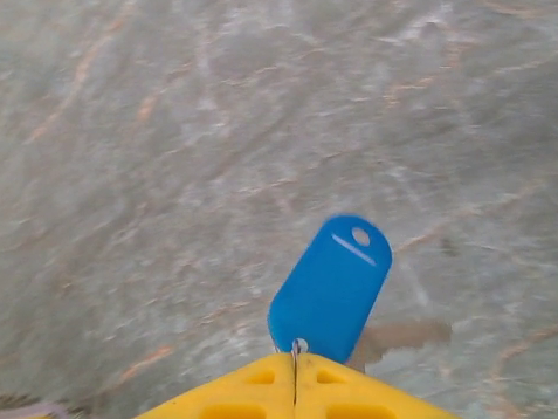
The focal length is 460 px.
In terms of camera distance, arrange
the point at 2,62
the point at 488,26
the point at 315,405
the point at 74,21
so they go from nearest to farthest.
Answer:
the point at 315,405 → the point at 488,26 → the point at 74,21 → the point at 2,62

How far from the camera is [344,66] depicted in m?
0.229

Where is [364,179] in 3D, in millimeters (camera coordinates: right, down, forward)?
(40, -14, 212)

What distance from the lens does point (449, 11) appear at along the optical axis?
7.82 inches

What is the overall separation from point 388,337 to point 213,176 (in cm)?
14.1

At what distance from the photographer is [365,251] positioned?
11.7 centimetres

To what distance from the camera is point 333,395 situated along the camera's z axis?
73 millimetres

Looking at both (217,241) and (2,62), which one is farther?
(2,62)

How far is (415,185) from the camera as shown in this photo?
19.5 cm

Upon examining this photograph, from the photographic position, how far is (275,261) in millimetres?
236

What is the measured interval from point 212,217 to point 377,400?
208 mm

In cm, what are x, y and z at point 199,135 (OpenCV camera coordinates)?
(-5.0, -4.7, 29.0)

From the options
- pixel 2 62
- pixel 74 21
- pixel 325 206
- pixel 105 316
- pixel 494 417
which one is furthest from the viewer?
pixel 2 62

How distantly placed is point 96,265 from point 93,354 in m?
0.062

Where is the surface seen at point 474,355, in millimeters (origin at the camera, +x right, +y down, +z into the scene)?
(74, 55, 170)

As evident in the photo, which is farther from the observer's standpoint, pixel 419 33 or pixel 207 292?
pixel 207 292

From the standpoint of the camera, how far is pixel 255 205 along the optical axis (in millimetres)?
251

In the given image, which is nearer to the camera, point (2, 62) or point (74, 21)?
point (74, 21)

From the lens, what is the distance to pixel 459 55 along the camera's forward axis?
0.632 ft

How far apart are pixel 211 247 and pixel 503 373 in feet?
0.538

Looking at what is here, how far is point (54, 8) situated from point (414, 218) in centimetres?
44.0

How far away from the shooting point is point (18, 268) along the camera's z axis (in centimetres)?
41.3

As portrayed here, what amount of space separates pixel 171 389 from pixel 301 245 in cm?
12.1
